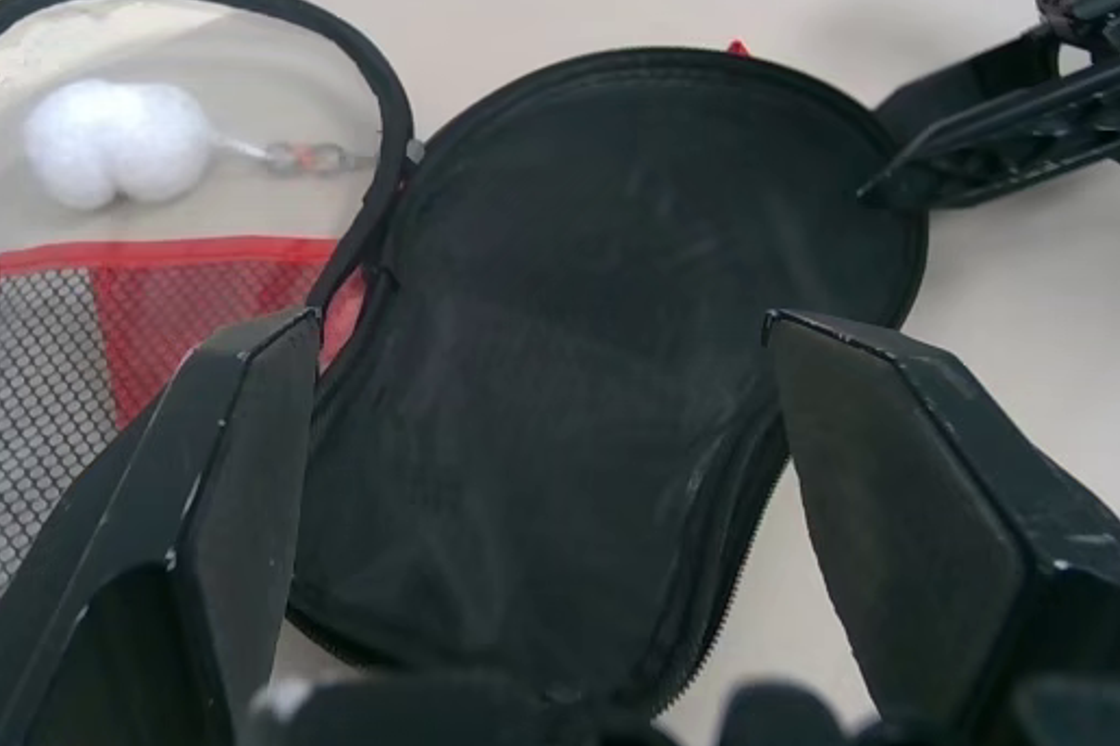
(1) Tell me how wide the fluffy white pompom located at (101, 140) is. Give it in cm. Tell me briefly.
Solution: About 4.0 cm, judging by the image.
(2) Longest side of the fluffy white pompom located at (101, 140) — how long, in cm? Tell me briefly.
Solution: around 6.6 cm
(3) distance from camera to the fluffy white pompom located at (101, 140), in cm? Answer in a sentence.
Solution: The fluffy white pompom located at (101, 140) sits about 30.8 cm away.
